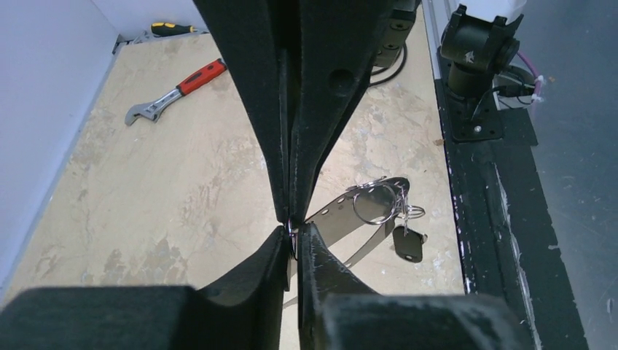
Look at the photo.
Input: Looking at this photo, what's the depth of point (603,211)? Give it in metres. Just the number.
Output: 0.385
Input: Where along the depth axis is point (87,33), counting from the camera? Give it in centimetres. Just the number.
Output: 71.4
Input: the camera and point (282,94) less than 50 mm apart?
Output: no
